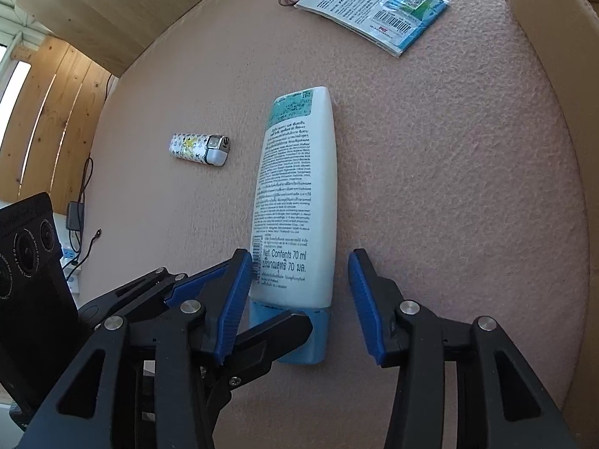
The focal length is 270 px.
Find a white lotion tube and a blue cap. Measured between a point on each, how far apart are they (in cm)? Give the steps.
White lotion tube: at (294, 221), depth: about 12.1 cm
Blue cap: at (311, 352), depth: about 10.7 cm
Gap in the image plane: about 6.2 cm
Depth gap = 12.1 - 10.7 = 1.4 cm
Straight-line distance = sqrt(gap in the image plane^2 + depth gap^2) = sqrt(6.2^2 + 1.4^2) = 6.4 cm
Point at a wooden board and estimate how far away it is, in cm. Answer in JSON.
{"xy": [76, 145], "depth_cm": 50.5}
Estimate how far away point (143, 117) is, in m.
0.326
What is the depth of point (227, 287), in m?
0.088
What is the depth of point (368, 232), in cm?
12.4
